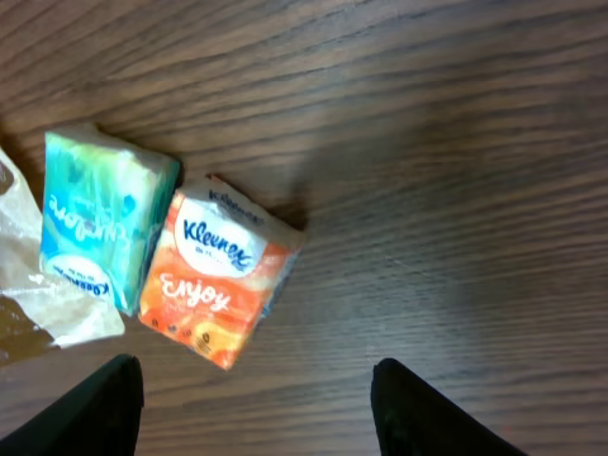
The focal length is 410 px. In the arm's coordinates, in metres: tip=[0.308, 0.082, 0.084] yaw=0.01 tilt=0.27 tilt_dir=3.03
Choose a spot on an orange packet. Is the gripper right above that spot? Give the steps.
Orange packet: pixel (228, 248)
Where the gripper would land: (318, 227)
Gap right in the picture ~ -0.030 m
Gap up in the picture ~ -0.001 m
Picture right, in the arm's axes = (cos(yaw), sin(yaw)) = (cos(0.01), sin(0.01)) = (1.000, 0.010)
Picture up, in the arm's axes = (-sin(yaw), cos(yaw)) = (-0.010, 1.000)
Move = gap right * picture right + gap up * picture up = -0.030 * (1.000, 0.010) + (-0.001) * (-0.010, 1.000) = (-0.030, -0.001) m
Goal = tip + move = (0.308, 0.082) + (-0.030, -0.001) = (0.278, 0.081) m
Length of the move = sqrt((-0.030)**2 + (-0.001)**2) = 0.030 m
Lined up (within 0.02 m)? 0.030 >= 0.02, so no
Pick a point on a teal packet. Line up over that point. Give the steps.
Teal packet: pixel (109, 183)
Where the gripper would land: (318, 227)
Gap right in the picture ~ -0.082 m
Gap up in the picture ~ 0.021 m
Picture right, in the arm's axes = (cos(yaw), sin(yaw)) = (cos(0.01), sin(0.01)) = (1.000, 0.010)
Picture up, in the arm's axes = (-sin(yaw), cos(yaw)) = (-0.010, 1.000)
Move = gap right * picture right + gap up * picture up = -0.082 * (1.000, 0.010) + 0.021 * (-0.010, 1.000) = (-0.082, 0.020) m
Goal = tip + move = (0.308, 0.082) + (-0.082, 0.020) = (0.226, 0.102) m
Length of the move = sqrt((-0.082)**2 + 0.020**2) = 0.084 m
Already lined up (within 0.02 m)? 0.084 >= 0.02, so no
